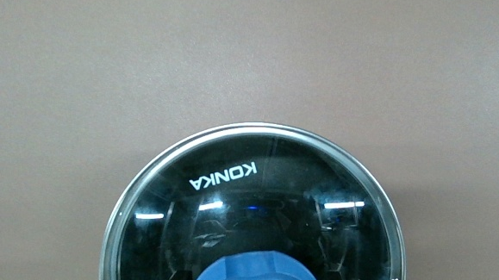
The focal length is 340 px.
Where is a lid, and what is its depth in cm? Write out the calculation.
Location: (257, 189)
Endpoints: (103, 245), (401, 239)
Size in the image = √((401 - 103)² + (245 - 239)²) = 298 px
Actual size ≈ 16.9 cm
Depth = focal length × actual size / size in the image = 340 × 16.9 / 298 = 19.3 cm
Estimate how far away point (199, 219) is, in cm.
17.9
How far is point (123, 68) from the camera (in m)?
0.262
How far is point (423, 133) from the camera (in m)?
0.276
